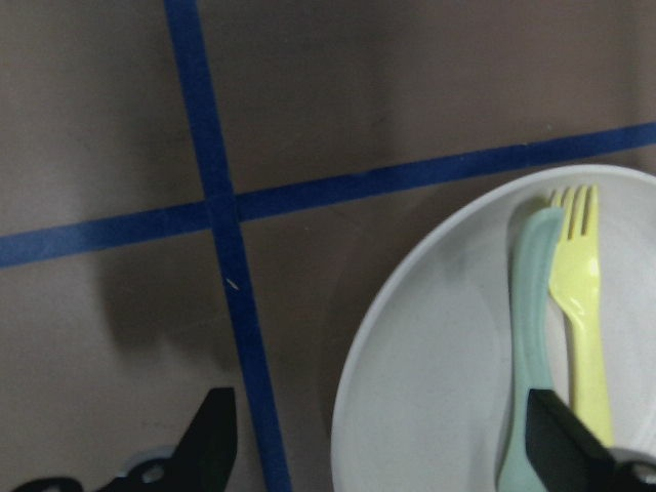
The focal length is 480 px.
direct distance the surface at (x=215, y=308)–the surface at (x=275, y=285): 1.0 in
the surface at (x=275, y=285) z-depth: 7.5 in
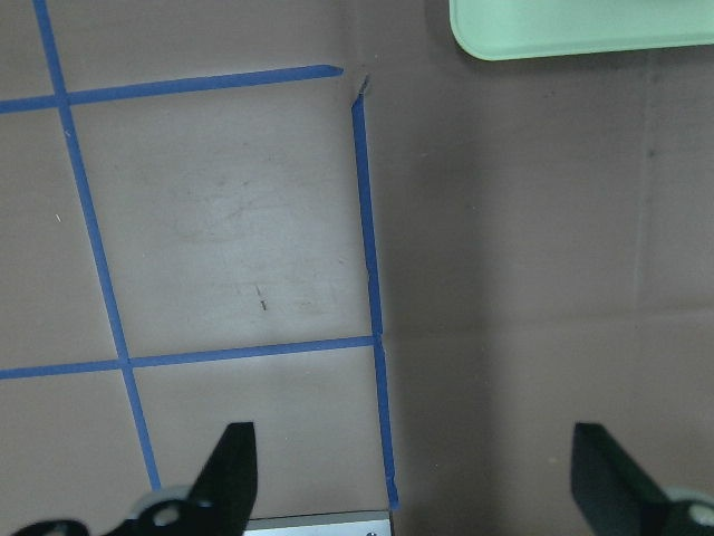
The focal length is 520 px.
direct distance the surface at (x=262, y=289)–the surface at (x=433, y=55): 9.9 in
the surface at (x=530, y=465) z-depth: 21.3 in
